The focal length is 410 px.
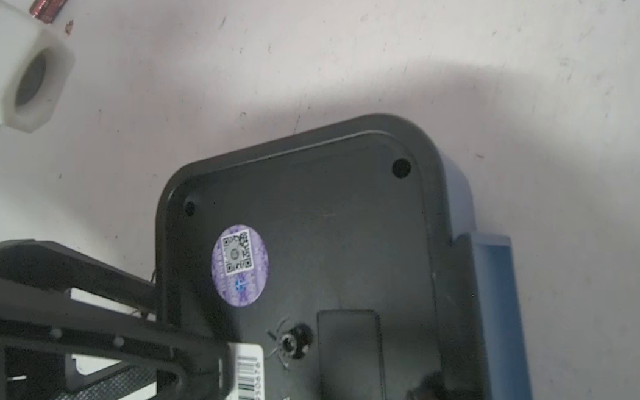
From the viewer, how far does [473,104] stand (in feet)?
0.436

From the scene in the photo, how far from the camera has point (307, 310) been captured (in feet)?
0.358

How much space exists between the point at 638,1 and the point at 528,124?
0.129 feet

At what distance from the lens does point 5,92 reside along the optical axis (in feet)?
0.337

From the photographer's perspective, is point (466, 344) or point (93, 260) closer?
point (466, 344)

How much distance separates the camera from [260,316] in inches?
4.62

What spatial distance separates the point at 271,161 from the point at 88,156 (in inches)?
6.16

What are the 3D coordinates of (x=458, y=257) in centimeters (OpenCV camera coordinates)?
(2.8, 1.1, 9.0)

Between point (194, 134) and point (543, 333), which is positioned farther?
point (194, 134)

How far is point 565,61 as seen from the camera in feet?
0.406

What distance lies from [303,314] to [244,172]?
4.3 centimetres

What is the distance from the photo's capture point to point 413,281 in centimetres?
9.7

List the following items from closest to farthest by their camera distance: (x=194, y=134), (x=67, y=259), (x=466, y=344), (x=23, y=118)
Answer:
(x=466, y=344), (x=23, y=118), (x=67, y=259), (x=194, y=134)

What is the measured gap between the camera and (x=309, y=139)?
0.367 feet

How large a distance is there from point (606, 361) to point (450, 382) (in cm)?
5.3

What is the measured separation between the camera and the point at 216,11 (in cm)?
18.5

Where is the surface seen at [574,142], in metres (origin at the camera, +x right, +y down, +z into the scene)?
(0.069, -0.015, 0.121)

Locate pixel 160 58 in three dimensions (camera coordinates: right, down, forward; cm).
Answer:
(-8.3, -6.8, 20.0)

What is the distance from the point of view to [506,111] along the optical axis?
129 mm

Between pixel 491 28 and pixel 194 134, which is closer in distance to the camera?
pixel 491 28

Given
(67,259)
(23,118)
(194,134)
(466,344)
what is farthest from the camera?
(194,134)

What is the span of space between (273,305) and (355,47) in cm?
9.2
